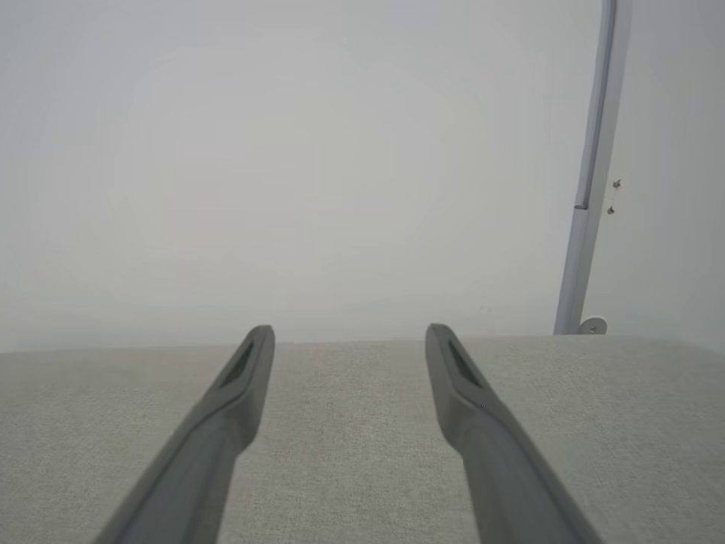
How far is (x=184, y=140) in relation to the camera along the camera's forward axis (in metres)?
0.48

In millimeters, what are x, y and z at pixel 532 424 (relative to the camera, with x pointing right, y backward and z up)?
(133, -297, -119)

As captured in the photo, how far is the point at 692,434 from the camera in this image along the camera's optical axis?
283 millimetres

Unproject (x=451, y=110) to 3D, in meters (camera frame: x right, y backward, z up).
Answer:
(0.108, -0.461, 0.198)

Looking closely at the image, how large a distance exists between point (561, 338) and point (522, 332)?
0.17m

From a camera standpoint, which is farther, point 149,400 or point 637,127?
point 637,127

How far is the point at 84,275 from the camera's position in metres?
0.56

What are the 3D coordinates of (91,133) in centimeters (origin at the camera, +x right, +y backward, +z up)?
(-36.4, -47.1, 18.7)

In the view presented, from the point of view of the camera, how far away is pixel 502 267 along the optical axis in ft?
1.79

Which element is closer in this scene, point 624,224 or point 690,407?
point 690,407

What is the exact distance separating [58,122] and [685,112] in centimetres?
83.3

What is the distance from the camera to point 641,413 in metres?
0.30

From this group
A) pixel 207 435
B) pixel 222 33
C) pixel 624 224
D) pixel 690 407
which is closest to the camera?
pixel 207 435

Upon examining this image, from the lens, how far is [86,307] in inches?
23.14

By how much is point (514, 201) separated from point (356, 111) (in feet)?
0.79

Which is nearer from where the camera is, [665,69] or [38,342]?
[665,69]

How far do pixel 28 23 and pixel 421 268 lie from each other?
599mm

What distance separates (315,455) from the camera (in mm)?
282

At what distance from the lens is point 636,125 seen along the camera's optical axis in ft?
1.65

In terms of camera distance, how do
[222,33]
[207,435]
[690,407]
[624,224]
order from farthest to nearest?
[624,224] > [222,33] > [690,407] > [207,435]

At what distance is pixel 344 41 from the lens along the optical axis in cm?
42.8

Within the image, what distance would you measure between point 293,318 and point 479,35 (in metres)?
0.45

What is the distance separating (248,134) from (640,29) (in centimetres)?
50.2
